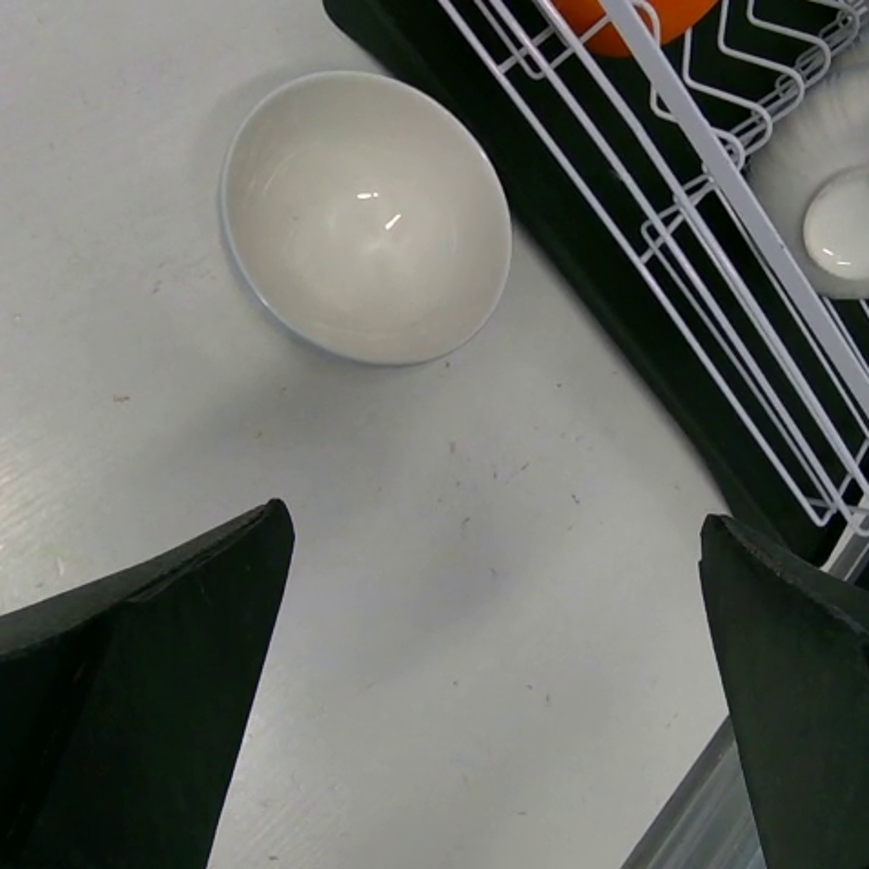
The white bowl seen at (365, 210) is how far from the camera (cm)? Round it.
33 cm
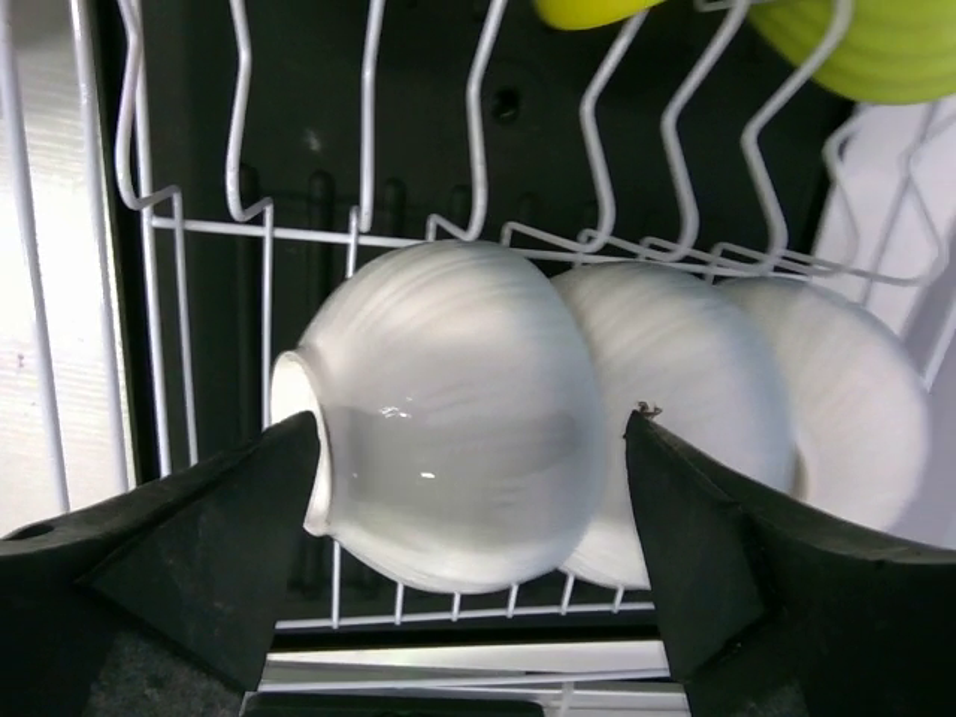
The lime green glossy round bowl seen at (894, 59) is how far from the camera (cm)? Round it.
16 cm
